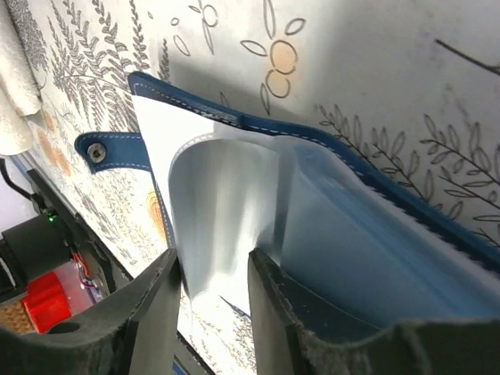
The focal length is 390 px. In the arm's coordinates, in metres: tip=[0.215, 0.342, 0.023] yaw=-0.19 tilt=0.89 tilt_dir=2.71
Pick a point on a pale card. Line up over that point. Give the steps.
Pale card: pixel (217, 195)
Spot straight below the gripper: (213, 254)
Offset right in the picture ≈ -0.001 m
Offset up in the picture ≈ 0.026 m
Picture right, in the arm's axes = (cos(yaw), sin(yaw)) = (cos(-0.19), sin(-0.19)) = (0.982, -0.189)
Picture up, in the arm's axes = (-sin(yaw), cos(yaw)) = (0.189, 0.982)
Move = offset right × picture right + offset up × picture up = -0.001 × (0.982, -0.189) + 0.026 × (0.189, 0.982) = (0.004, 0.026) m
New position = tip + move = (0.215, 0.342) + (0.004, 0.026) = (0.219, 0.368) m
Distance to move = √(0.004² + 0.026²) = 0.026 m
Lined up already (within 0.02 m)? 0.026 ≥ 0.02, so no
